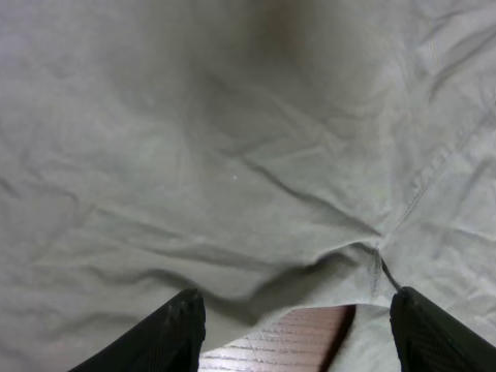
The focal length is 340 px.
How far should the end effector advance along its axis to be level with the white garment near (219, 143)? 0.128 metres.
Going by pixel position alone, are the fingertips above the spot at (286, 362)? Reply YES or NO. YES.
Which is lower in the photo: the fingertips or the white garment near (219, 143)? The fingertips.
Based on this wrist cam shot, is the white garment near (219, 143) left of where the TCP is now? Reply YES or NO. YES.
